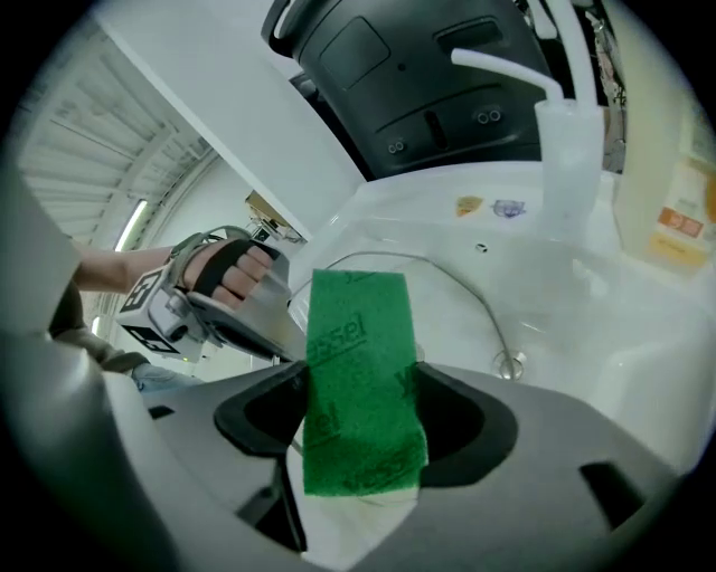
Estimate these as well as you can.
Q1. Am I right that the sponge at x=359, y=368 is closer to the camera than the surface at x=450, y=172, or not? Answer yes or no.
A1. Yes.

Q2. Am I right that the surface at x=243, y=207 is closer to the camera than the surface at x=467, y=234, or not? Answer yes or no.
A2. No.

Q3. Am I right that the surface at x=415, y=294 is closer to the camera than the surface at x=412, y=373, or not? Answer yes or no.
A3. No.

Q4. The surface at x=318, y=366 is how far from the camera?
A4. 9 centimetres.

